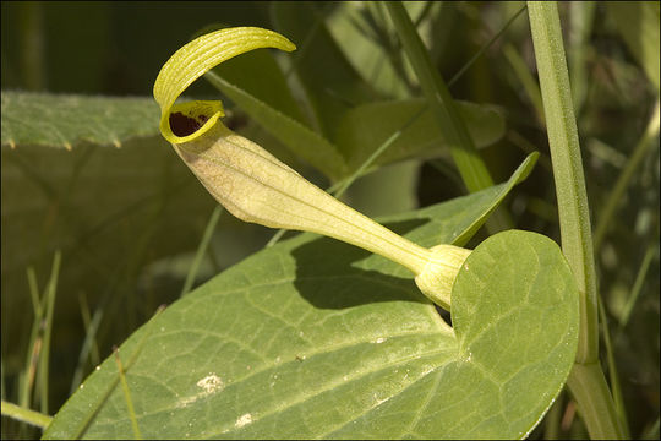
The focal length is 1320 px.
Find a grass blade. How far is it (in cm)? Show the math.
Position in the image: (201, 249)
Edges: (182, 295), (219, 205)
Size in the image = sqrt((219 - 182)**2 + (295 - 205)**2) = 97 px
True size ~ 1.2 cm
Depth = focal length * true size / size in the image = 1320 * 1.2 / 97 = 16.3 cm
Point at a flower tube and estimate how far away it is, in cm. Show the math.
Position in the image: (272, 177)
Edges: (159, 74), (448, 309)
Size in the image = sqrt((448 - 159)**2 + (309 - 74)**2) = 372 px
True size ~ 3.5 cm
Depth = focal length * true size / size in the image = 1320 * 3.5 / 372 = 12.4 cm
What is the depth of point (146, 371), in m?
0.13
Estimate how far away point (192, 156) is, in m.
0.12
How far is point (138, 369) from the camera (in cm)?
12.9
